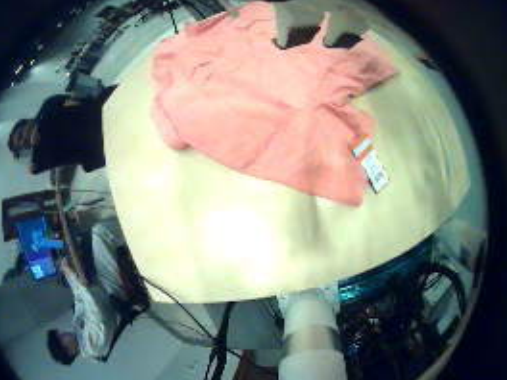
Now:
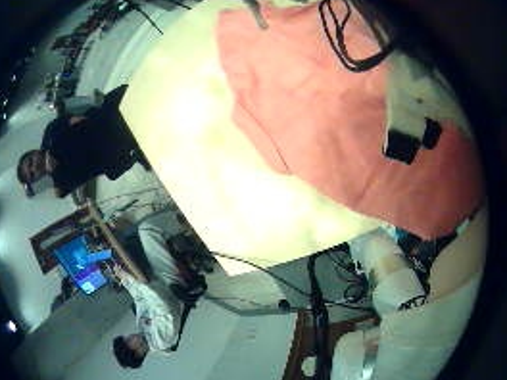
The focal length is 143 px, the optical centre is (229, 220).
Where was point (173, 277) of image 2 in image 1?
[115, 287]
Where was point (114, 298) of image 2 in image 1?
[59, 290]
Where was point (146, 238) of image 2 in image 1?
[96, 240]
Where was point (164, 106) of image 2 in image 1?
[130, 118]
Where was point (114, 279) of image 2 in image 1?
[61, 271]
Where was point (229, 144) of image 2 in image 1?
[166, 170]
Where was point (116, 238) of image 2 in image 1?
[69, 231]
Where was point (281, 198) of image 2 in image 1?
[203, 236]
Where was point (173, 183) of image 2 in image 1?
[118, 194]
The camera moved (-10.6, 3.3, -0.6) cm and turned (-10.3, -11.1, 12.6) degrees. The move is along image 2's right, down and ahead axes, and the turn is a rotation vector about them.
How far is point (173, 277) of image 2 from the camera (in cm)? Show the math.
Match in image 1: (115, 287)
Lens distortion: too large to triangulate
Estimated depth ~ 101.3 cm
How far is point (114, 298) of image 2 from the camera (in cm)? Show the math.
Match in image 1: (59, 290)
Lens distortion: too large to triangulate
Estimated depth ~ 177.7 cm
